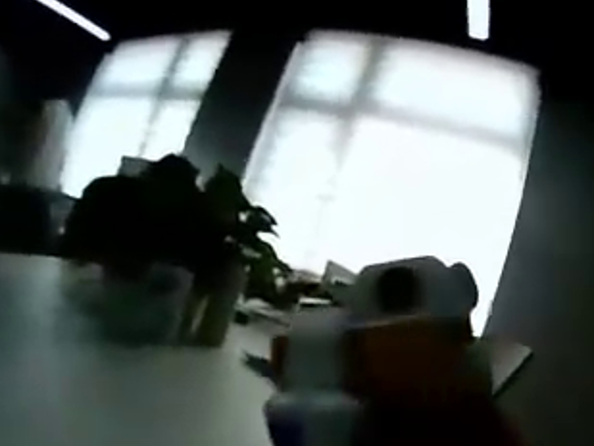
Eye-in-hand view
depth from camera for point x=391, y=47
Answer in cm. 290.9 centimeters
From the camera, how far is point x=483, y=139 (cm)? 249.5 centimeters
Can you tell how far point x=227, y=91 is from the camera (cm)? 334.5 centimeters
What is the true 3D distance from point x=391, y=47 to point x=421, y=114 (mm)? 674 millimeters
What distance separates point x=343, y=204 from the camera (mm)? 2748 millimeters
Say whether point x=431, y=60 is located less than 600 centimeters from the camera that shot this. yes
